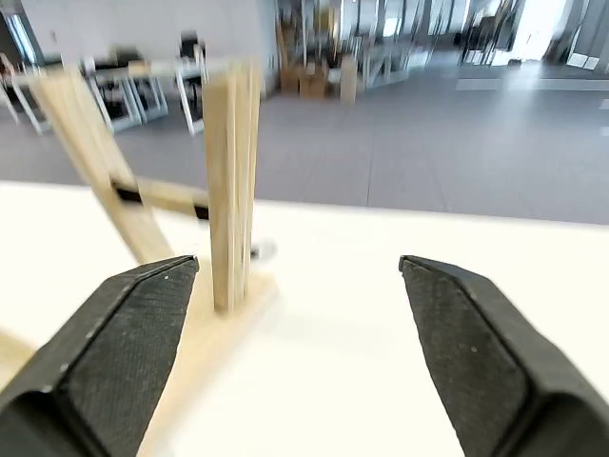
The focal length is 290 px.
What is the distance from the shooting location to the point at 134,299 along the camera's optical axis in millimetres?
69

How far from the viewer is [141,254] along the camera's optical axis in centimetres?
30.4

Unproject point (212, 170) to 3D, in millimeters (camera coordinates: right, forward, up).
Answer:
(-58, 191, 50)

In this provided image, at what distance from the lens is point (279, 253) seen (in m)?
0.39

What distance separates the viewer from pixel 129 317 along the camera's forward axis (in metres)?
0.07

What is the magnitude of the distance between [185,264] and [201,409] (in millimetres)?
185

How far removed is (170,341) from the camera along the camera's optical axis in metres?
0.08

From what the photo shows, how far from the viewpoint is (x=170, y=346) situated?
84 millimetres

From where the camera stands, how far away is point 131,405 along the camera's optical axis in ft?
0.21

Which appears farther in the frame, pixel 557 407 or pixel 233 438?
pixel 233 438

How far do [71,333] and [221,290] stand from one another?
0.22 m

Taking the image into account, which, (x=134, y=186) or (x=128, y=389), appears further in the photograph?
(x=134, y=186)

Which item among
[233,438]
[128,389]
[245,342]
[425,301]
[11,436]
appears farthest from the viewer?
[245,342]

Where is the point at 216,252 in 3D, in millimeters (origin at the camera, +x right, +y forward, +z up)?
(-71, 242, -5)

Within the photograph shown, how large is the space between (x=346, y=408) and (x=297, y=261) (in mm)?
190

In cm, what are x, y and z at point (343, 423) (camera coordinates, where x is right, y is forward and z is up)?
(3.2, 22.0, -13.4)

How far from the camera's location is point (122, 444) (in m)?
0.06

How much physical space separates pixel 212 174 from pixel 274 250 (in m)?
0.21

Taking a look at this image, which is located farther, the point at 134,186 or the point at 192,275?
the point at 134,186

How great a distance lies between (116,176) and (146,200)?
0.04 metres

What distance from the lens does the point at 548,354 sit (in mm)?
52

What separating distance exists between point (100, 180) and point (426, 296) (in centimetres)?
28.1

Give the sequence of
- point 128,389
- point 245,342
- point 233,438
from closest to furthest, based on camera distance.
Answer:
point 128,389 < point 233,438 < point 245,342
